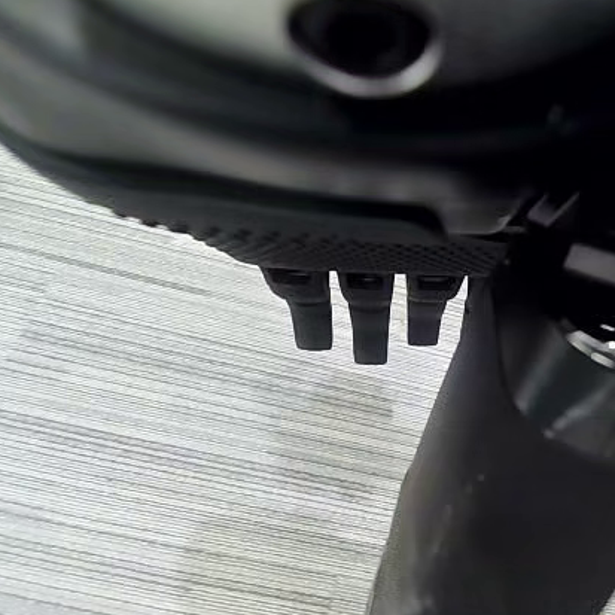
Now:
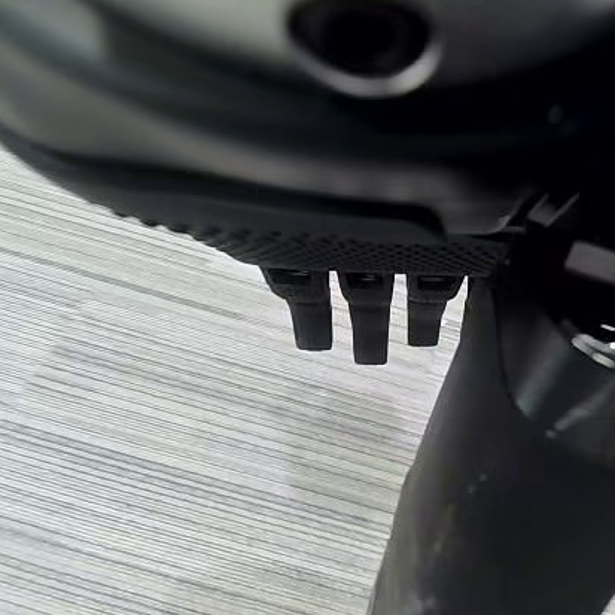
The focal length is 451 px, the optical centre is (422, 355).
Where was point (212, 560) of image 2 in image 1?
[195, 525]
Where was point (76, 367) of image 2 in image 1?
[47, 349]
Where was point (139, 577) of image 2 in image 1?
[124, 544]
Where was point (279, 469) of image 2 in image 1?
[257, 439]
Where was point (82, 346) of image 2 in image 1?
[50, 328]
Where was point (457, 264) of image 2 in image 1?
on the gripper
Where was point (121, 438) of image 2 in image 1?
[96, 416]
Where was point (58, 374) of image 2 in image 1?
[30, 358]
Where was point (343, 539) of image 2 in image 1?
[320, 499]
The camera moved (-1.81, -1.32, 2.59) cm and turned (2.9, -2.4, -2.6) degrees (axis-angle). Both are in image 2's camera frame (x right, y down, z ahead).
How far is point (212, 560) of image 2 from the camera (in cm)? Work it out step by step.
In image 1: (195, 525)
Lens distortion: small
Corrected for the turn = (195, 525) rotated by (-2.9, 2.4, 2.6) degrees = (206, 538)
Disparity in y = 538 - 560 = -22 px
Pixels from centre = 538 - 355 = 183 px
Depth = (focal length * move down - pixels from centre * move ahead) / disparity = (451 * (-1.32) - 183 * 2.59) / (-22) = (-595.32 - 473.97) / (-22) = -1069.29 / (-22) = 48.6 cm
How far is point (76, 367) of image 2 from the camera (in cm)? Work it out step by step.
In image 1: (47, 349)
Lens distortion: small
Corrected for the turn = (47, 349) rotated by (-2.9, 2.4, 2.6) degrees = (78, 356)
Disparity in y = 356 - 367 = -11 px
Pixels from centre = 356 - 355 = 1 px
Depth = (focal length * move down - pixels from centre * move ahead) / disparity = (451 * (-1.32) - 1 * 2.59) / (-11) = (-595.32 - 2.59) / (-11) = -597.91 / (-11) = 54.4 cm
